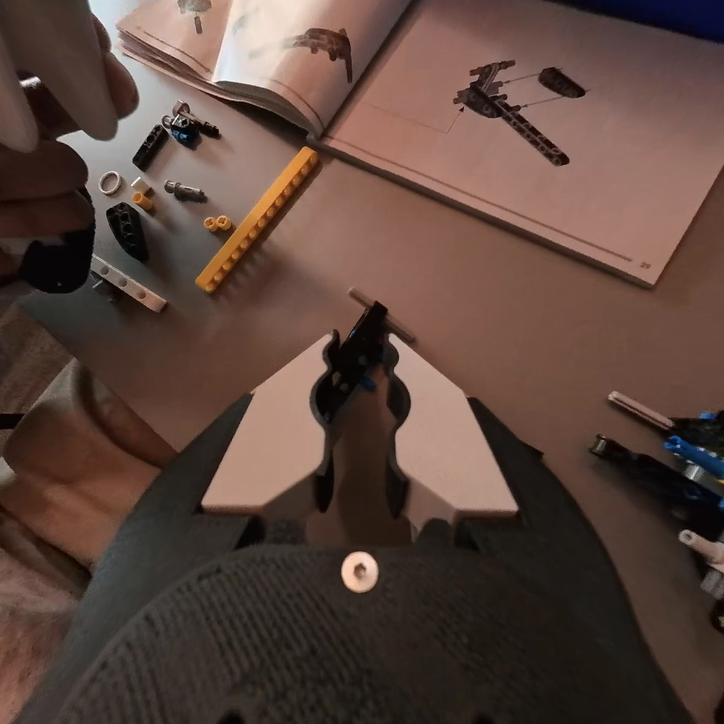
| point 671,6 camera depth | 14.8 cm |
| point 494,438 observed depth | 7.9 cm |
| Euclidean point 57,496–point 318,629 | 25.2 cm |
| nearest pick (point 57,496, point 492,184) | point 492,184 |
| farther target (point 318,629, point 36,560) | point 36,560 |
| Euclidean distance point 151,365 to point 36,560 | 12.0 cm |
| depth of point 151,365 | 17.7 cm |
